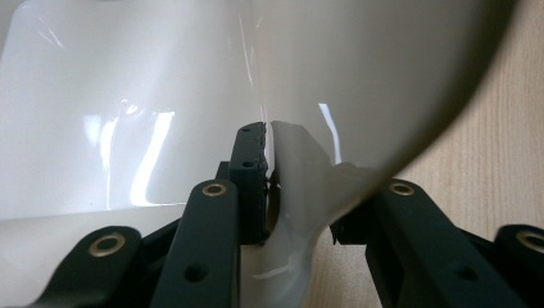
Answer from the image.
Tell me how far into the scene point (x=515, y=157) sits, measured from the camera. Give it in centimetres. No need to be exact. 13 centimetres, roughly.
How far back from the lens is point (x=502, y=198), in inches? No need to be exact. The camera is 5 inches from point (x=502, y=198).
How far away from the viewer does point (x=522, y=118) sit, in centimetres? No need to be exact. It's 13 centimetres away.
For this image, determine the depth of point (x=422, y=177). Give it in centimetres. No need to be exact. About 12 centimetres.
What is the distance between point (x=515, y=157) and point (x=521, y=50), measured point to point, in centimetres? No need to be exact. They're about 6 centimetres apart.
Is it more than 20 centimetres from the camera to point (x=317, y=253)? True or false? False.
